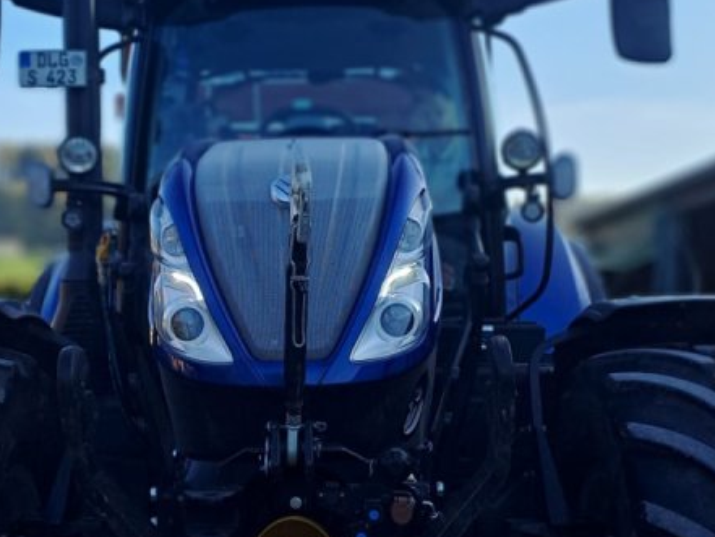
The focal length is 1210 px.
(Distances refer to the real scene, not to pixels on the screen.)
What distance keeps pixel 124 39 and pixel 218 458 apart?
193 cm

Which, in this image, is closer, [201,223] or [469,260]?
[201,223]

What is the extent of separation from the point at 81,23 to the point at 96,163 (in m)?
0.41

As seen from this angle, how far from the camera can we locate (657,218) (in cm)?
1997

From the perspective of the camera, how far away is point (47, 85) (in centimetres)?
362

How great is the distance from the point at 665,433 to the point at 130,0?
2.36 meters

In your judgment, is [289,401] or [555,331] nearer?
[289,401]

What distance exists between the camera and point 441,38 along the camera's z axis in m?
4.20

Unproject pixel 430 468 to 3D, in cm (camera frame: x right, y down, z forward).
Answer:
(18, 50, 304)

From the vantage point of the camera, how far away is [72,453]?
254 centimetres

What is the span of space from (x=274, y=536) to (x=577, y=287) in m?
2.09

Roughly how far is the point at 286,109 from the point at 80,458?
1.87 m

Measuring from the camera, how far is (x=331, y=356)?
2.69 metres

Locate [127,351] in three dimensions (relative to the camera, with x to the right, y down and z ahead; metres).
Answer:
(-0.66, 0.24, 3.43)

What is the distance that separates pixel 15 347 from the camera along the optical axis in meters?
3.19

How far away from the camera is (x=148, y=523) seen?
259cm

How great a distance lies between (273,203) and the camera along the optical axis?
285cm

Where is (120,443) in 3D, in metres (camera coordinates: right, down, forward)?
(-0.67, 0.50, 3.40)

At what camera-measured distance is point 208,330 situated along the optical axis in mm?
2752

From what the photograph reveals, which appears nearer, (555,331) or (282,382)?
(282,382)

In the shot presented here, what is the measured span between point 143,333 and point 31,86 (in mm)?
887
